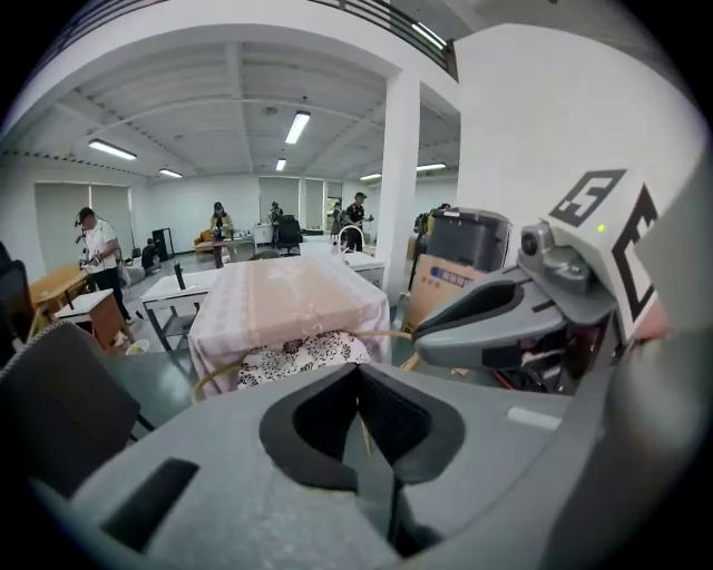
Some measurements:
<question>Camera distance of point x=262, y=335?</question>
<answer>39.7 cm</answer>
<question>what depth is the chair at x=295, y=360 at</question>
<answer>52.4 cm</answer>
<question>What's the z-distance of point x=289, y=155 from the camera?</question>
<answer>364.7 cm</answer>
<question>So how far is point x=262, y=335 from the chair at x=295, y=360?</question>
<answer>18.3 cm</answer>
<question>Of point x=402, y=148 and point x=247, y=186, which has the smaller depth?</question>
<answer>point x=402, y=148</answer>
